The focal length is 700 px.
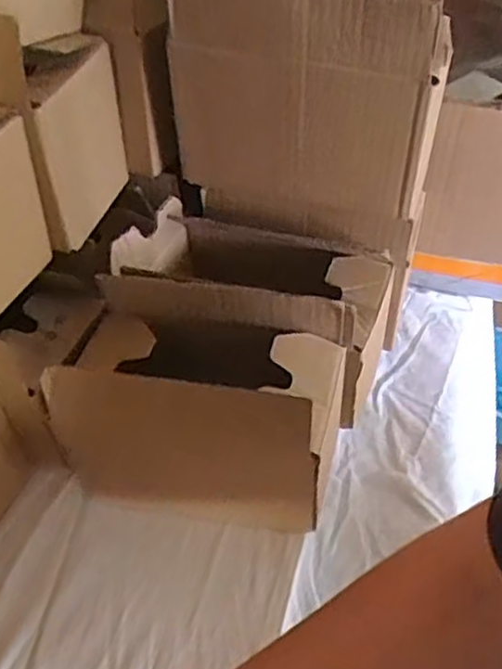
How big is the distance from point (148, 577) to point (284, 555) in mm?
98

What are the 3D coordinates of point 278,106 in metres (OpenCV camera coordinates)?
(0.019, -0.155, 0.468)

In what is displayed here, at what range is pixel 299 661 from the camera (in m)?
0.357

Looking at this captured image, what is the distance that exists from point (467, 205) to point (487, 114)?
10.3 centimetres

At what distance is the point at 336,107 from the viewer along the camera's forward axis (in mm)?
458

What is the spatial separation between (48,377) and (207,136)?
205 millimetres

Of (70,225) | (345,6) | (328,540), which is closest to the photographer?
(345,6)

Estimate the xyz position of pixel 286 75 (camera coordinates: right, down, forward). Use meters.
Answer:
(0.023, -0.167, 0.444)

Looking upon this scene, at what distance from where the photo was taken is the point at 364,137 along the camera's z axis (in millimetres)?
475

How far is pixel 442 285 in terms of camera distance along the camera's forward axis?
694 millimetres

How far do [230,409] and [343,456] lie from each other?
18.6cm

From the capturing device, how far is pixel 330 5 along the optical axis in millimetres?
398

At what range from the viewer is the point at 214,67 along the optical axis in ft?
1.498

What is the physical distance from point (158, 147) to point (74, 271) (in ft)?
0.366

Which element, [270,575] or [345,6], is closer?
[345,6]

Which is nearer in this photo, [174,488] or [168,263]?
[174,488]

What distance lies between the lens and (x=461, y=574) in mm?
342

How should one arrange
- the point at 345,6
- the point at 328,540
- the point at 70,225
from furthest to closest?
the point at 328,540
the point at 70,225
the point at 345,6

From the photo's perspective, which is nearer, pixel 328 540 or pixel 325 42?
pixel 325 42

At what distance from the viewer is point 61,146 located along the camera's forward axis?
0.450 metres

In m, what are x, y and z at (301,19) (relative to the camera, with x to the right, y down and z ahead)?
(0.030, -0.187, 0.406)

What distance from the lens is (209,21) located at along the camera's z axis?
1.404 ft

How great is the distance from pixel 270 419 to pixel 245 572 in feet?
0.491
